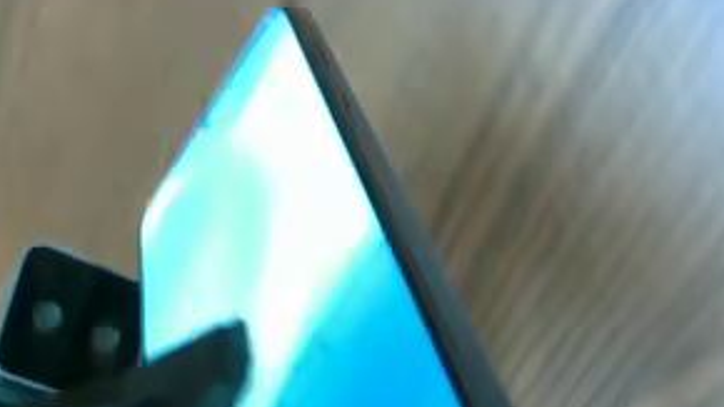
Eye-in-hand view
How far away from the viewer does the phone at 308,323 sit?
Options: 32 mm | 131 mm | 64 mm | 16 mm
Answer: 131 mm
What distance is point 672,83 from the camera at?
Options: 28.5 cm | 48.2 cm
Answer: 28.5 cm
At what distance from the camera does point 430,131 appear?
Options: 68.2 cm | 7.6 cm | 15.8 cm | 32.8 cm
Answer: 32.8 cm
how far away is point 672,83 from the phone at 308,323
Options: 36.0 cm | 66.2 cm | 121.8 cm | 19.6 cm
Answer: 19.6 cm
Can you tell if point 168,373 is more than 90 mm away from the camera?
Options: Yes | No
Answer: Yes
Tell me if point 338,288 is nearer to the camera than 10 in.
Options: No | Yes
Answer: Yes
